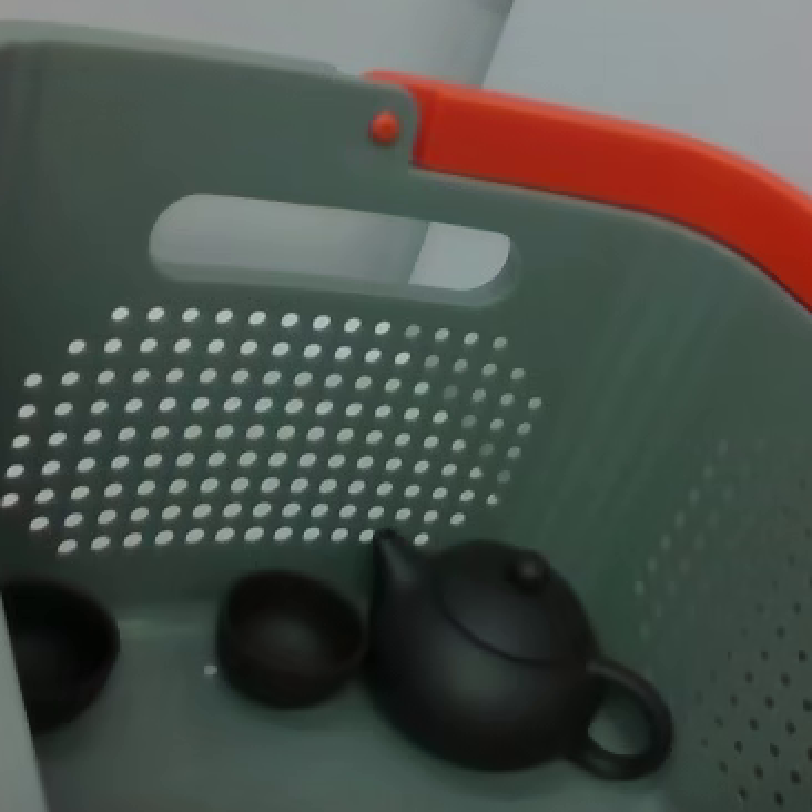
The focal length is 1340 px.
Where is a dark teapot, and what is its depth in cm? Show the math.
Pixel: (491, 671)
Opposite edges: (514, 768), (529, 554)
Apparent span = √((529 - 514)² + (768 - 554)²) = 215 px
Real span ≈ 6.7 cm
Depth = focal length · real span / apparent span = 1340 · 6.7 / 215 = 41.8 cm
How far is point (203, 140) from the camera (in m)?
0.335
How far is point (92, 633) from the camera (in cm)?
38.9
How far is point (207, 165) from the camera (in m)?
0.341
